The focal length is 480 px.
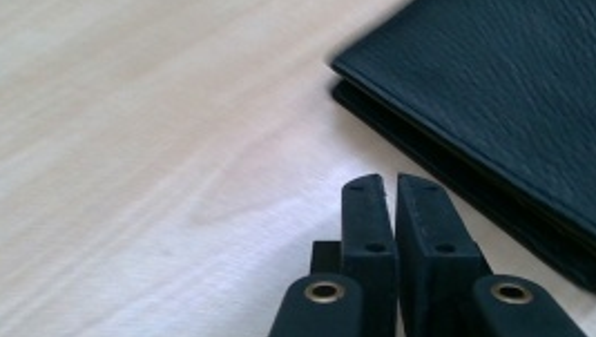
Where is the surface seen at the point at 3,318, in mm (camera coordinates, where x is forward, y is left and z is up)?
(118, 69, -35)

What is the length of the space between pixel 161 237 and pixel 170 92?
48mm

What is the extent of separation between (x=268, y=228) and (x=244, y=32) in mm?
71

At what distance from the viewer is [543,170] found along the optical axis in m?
0.111

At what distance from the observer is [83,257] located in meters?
0.124

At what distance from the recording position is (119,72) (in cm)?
15.7

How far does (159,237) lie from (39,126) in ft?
0.184

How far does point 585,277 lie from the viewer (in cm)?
10.4

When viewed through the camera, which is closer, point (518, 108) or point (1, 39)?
point (518, 108)

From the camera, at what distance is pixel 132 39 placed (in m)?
0.164

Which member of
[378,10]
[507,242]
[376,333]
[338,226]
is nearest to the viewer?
[376,333]

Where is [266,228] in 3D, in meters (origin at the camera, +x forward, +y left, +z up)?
(0.122, 0.008, -0.015)

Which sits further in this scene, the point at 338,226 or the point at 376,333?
the point at 338,226

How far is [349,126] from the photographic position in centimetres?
13.6

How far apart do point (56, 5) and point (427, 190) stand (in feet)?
0.499

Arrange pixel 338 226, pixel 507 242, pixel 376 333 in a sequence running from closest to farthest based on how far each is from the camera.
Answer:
pixel 376 333
pixel 507 242
pixel 338 226

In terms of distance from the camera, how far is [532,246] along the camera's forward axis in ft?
0.335

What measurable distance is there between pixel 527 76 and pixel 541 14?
1.03 inches

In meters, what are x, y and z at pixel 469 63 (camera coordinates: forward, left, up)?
(0.132, -0.048, 0.029)

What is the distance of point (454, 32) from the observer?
0.457 ft

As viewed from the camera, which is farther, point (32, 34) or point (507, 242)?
point (32, 34)

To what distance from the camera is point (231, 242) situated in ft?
0.398

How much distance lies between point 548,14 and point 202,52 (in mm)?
106
